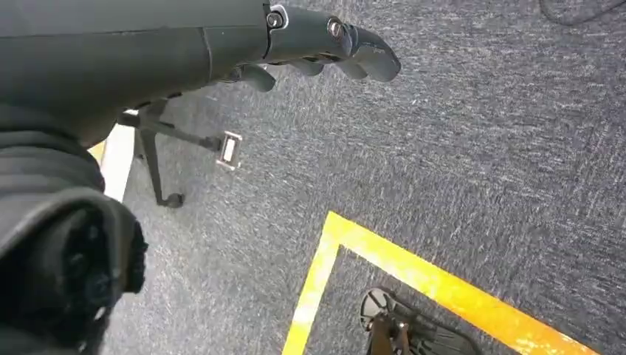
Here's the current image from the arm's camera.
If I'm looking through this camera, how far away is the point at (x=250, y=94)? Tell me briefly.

Approximately 90.7 cm.

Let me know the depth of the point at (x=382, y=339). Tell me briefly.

Close to 48.4 cm.

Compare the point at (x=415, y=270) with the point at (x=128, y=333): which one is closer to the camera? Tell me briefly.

The point at (x=415, y=270) is closer to the camera.

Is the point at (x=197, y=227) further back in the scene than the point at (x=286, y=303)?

Yes.

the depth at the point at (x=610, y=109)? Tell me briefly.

It's about 40.2 cm away.

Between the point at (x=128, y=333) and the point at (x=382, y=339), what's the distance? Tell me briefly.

Roughly 133.0 cm.

